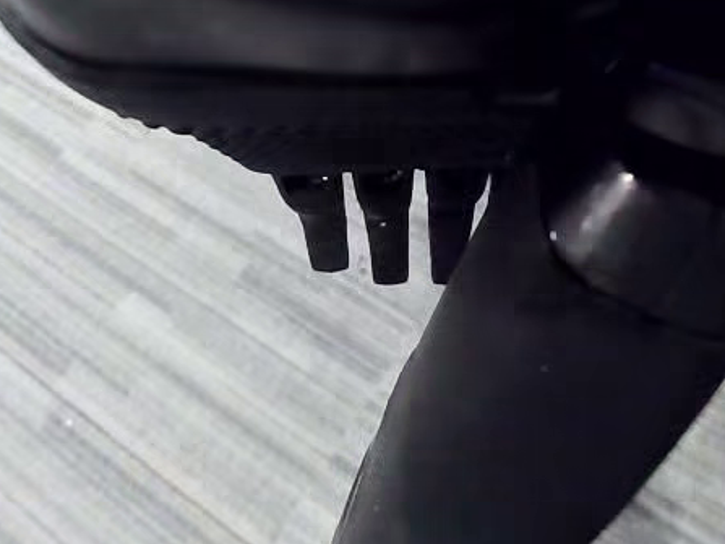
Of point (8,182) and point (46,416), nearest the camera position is point (46,416).
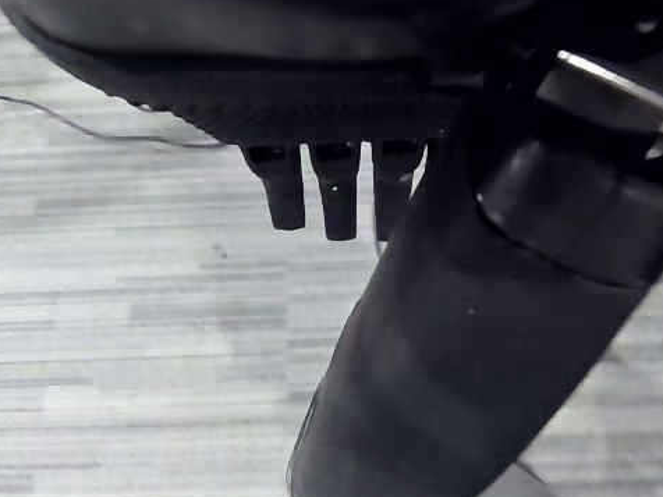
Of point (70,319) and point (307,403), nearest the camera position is point (307,403).
